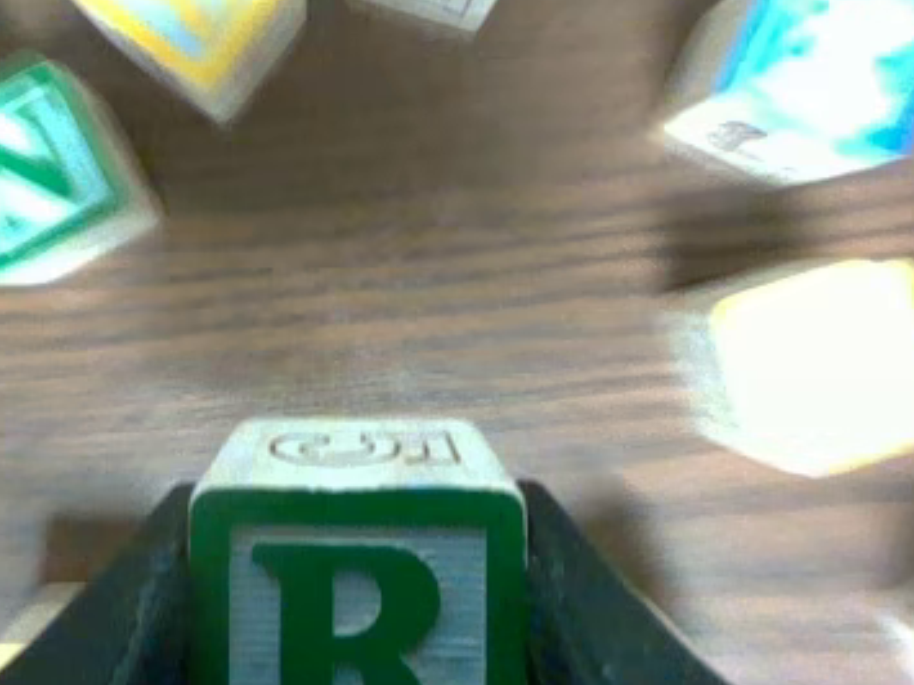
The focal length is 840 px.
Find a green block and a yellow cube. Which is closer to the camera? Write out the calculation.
Green block: pixel (354, 511), depth ≈ 7.2 cm
Yellow cube: pixel (817, 364), depth ≈ 14.5 cm
Depths: 7.2 < 14.5
Closer to the camera: green block
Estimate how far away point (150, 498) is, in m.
0.170
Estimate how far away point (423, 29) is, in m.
0.176
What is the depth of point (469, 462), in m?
0.082
